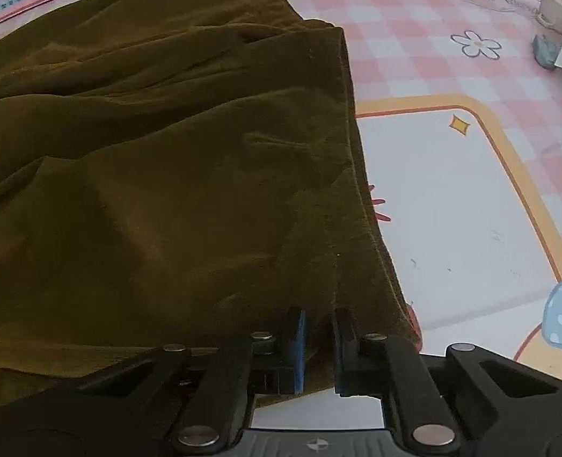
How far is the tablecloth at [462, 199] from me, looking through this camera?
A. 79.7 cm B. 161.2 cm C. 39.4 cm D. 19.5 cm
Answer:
D
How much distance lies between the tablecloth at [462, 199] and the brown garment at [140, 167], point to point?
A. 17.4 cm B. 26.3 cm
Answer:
A
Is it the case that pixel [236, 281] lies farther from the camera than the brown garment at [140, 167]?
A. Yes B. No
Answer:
B
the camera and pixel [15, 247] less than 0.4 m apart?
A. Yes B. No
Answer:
A
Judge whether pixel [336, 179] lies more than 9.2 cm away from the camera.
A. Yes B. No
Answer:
A
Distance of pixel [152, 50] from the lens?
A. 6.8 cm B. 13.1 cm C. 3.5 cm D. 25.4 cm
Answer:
D
